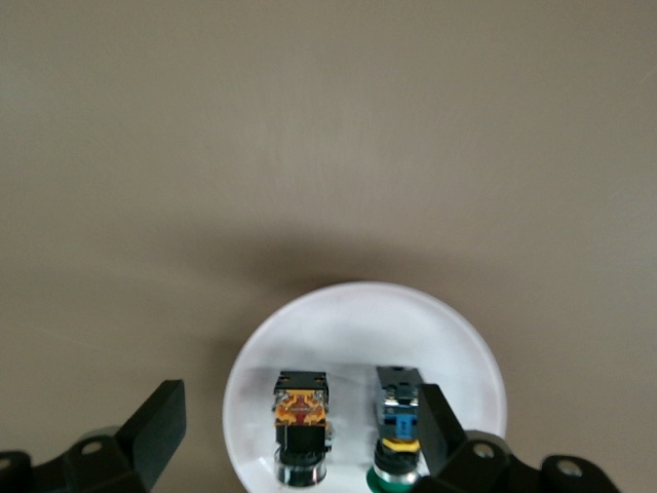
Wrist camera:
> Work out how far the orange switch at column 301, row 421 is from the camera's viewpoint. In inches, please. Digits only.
9.5
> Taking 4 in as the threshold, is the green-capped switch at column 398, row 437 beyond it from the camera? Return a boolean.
True
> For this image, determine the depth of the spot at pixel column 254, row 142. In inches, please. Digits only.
10.2
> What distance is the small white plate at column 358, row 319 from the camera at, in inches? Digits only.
10.5
